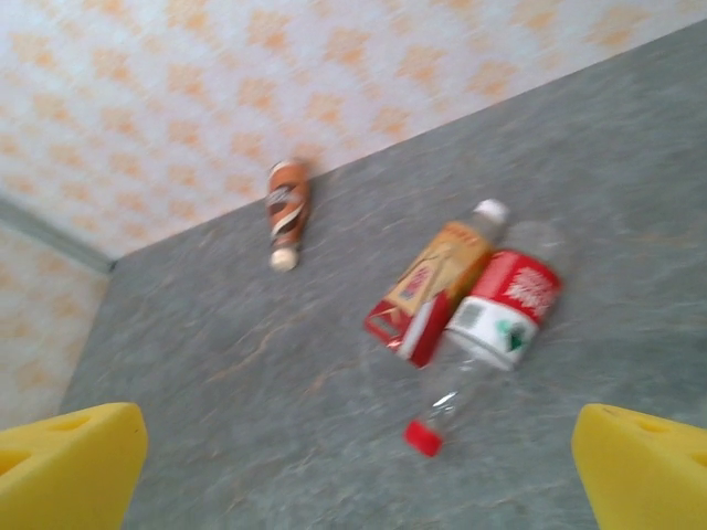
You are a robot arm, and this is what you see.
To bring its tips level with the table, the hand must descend 31.4 cm.
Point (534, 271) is 5.4 cm above the table.
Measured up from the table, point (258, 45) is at 21.1 cm.
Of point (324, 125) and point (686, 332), point (686, 332) is lower.
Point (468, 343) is 5.5 cm above the table.
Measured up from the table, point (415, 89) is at 6.5 cm.
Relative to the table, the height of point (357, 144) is 2.0 cm.
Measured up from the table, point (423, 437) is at 4.6 cm.
